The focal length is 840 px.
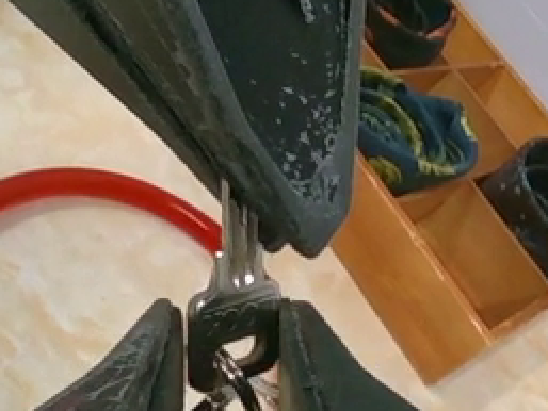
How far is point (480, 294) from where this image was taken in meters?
0.51

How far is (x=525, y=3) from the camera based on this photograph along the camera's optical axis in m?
0.64

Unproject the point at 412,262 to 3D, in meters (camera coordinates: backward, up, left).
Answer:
(-0.433, -0.030, -0.071)

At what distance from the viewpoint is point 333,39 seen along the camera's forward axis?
0.416 feet

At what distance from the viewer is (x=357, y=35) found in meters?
0.13

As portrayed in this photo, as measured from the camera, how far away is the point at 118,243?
0.38 meters

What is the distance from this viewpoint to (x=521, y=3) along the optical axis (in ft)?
2.10

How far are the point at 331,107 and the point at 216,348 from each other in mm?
43

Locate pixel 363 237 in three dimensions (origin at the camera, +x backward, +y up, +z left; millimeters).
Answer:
(-451, -17, -48)

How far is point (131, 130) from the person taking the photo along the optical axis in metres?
0.43

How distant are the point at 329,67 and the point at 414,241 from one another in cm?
31.3

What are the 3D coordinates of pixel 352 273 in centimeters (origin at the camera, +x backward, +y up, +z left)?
(-45.9, -3.7, -4.3)

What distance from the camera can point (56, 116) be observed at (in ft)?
1.33

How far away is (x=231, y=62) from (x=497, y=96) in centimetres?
56.9

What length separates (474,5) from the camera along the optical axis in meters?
0.67

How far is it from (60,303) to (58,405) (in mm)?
254
